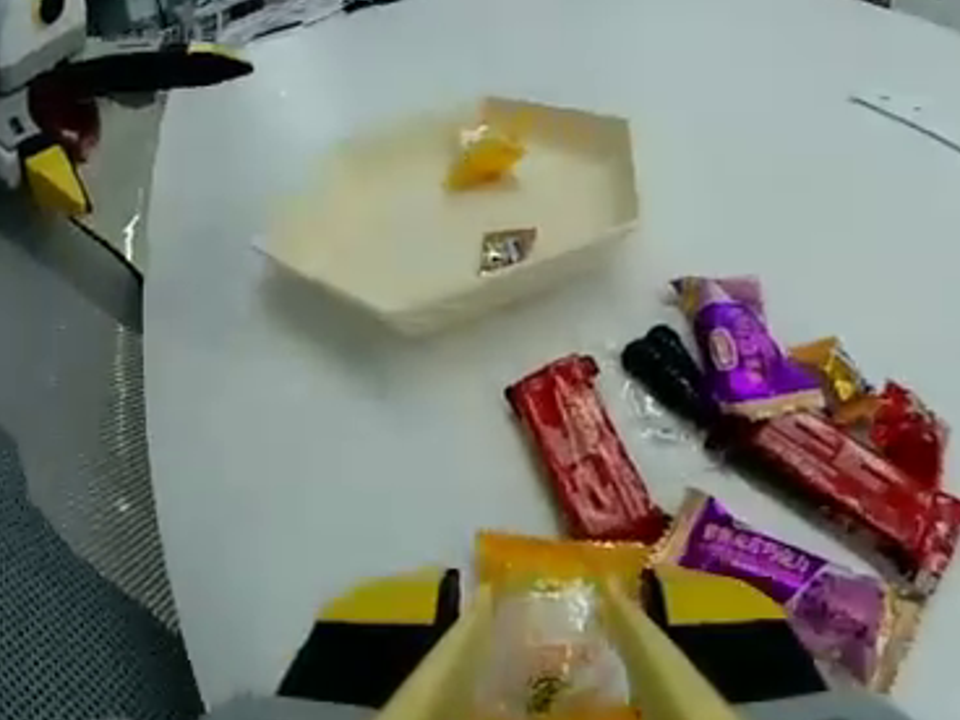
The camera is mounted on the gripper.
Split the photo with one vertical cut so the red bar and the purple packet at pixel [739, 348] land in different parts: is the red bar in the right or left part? Left
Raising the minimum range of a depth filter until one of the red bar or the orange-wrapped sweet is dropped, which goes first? The red bar
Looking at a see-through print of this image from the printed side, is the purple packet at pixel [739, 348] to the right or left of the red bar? Right
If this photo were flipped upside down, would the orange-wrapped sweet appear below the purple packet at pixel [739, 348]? Yes
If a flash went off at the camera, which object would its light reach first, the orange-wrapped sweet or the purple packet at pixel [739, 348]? The purple packet
